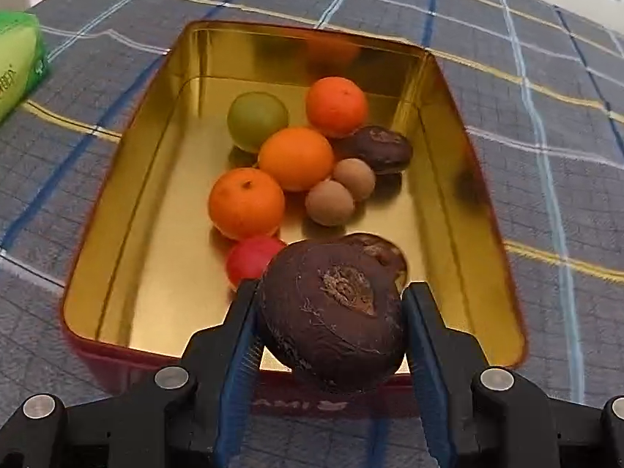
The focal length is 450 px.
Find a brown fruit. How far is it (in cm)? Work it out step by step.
Location: (328, 203)
Opposite edges: (312, 187), (346, 221)
Apparent size = sqrt((346 - 312)^2 + (221 - 187)^2) = 48 px
Physical size ≈ 2.5 cm
Distance = focal length * physical size / apparent size = 450 * 2.5 / 48 = 23.4 cm
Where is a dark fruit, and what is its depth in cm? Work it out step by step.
Location: (328, 302)
Opposite edges: (258, 316), (402, 316)
Apparent size = 402 - 258 = 144 px
Physical size ≈ 3.3 cm
Distance = focal length * physical size / apparent size = 450 * 3.3 / 144 = 10.3 cm
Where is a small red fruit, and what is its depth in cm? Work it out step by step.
Location: (250, 255)
Opposite edges: (230, 282), (267, 236)
Apparent size = sqrt((267 - 230)^2 + (282 - 236)^2) = 59 px
Physical size ≈ 2.7 cm
Distance = focal length * physical size / apparent size = 450 * 2.7 / 59 = 20.6 cm
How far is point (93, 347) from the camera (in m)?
0.13
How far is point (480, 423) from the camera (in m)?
0.07
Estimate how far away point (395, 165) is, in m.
0.27
